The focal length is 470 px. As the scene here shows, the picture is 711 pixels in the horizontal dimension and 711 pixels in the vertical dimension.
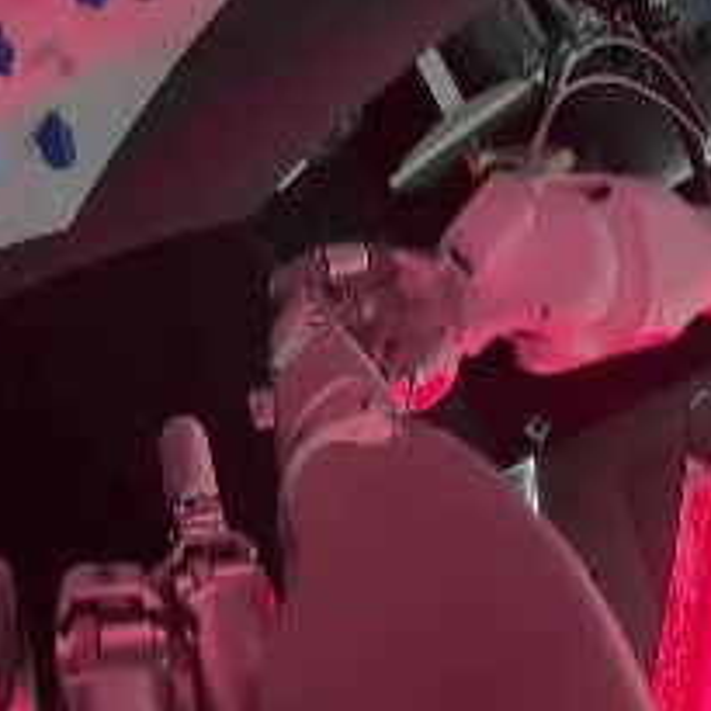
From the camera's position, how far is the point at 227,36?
298mm

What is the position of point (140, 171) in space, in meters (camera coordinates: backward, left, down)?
(-0.374, 0.178, -0.134)

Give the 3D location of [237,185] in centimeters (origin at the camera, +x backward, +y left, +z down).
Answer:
(-60.2, 14.9, -18.3)

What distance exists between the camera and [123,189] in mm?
375

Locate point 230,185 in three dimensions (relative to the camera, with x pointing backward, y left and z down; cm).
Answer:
(-58.4, 15.4, -17.8)

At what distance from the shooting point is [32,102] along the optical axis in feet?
0.667

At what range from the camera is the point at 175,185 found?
0.458 meters

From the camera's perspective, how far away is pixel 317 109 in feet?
1.828

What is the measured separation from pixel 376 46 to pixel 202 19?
0.907ft

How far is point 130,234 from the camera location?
46.6 cm

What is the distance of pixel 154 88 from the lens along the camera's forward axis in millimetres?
287

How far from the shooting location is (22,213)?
269 mm

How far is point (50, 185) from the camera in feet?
0.905
